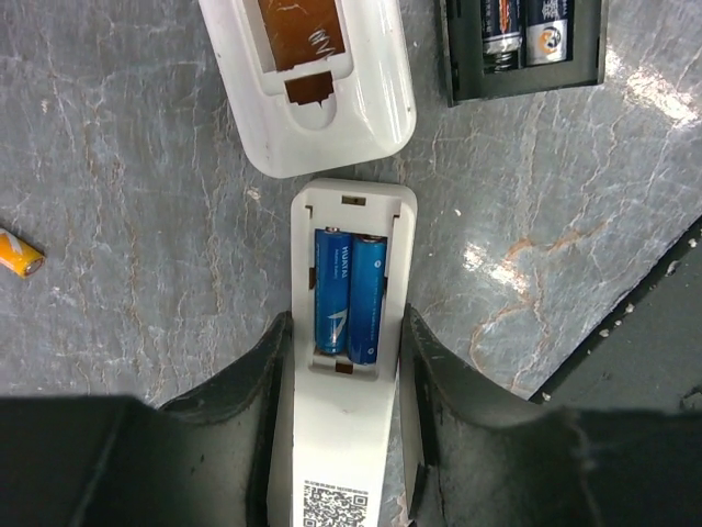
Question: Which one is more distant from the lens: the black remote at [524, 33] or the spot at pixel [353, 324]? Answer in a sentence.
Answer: Comparing the spot at pixel [353, 324] and the black remote at [524, 33], the more distant object is the spot at pixel [353, 324].

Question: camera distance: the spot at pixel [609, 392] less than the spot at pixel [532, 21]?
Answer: No.

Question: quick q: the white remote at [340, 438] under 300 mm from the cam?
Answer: Yes.

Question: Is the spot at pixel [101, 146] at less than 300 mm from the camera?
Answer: Yes.

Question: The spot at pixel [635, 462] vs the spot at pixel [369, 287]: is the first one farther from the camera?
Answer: No.

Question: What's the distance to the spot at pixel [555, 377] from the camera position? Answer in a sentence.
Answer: The spot at pixel [555, 377] has a depth from the camera of 156 mm.

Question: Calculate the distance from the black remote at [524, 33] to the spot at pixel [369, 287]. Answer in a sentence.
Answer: The black remote at [524, 33] and the spot at pixel [369, 287] are 77 mm apart.

